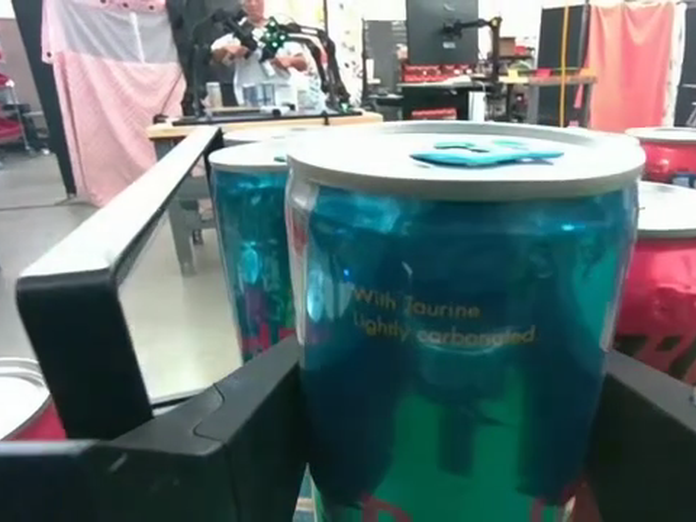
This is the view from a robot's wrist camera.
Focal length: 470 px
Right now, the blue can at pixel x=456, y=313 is 5.0 centimeters from the gripper tips.
